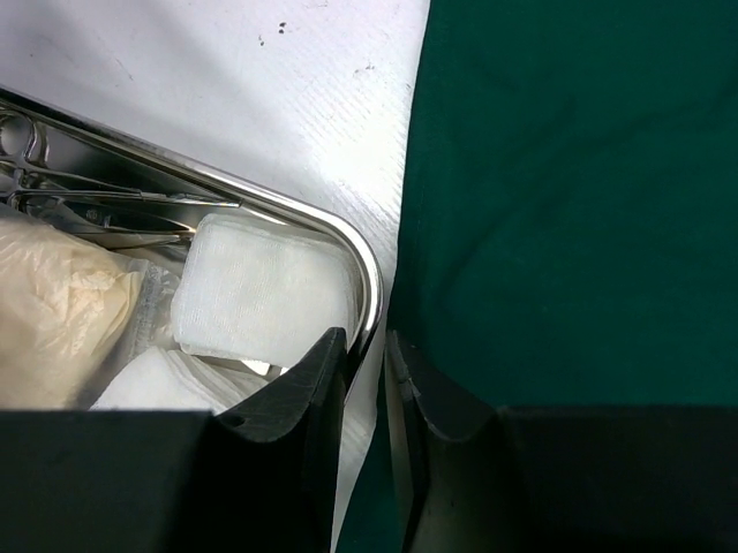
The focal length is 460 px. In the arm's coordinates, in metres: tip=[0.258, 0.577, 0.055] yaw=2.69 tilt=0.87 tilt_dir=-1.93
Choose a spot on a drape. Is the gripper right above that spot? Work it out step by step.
Drape: at (577, 173)
Going straight down, the gripper lands at: (363, 326)
Gap right in the picture ≈ 0.083 m
Gap up in the picture ≈ 0.060 m
Picture right, in the arm's axes = (cos(yaw), sin(yaw)) = (cos(2.69), sin(2.69)) = (-0.900, 0.436)
Picture up, in the arm's axes = (-sin(yaw), cos(yaw)) = (-0.436, -0.900)
Move = gap right × picture right + gap up × picture up = 0.083 × (-0.900, 0.436) + 0.060 × (-0.436, -0.900) = (-0.101, -0.018) m
New position = tip + move = (0.258, 0.577) + (-0.101, -0.018) = (0.157, 0.559) m
Length of the move = √((-0.101)² + (-0.018)²) = 0.103 m
Lined up (within 0.02 m)? 0.103 ≥ 0.02, so no
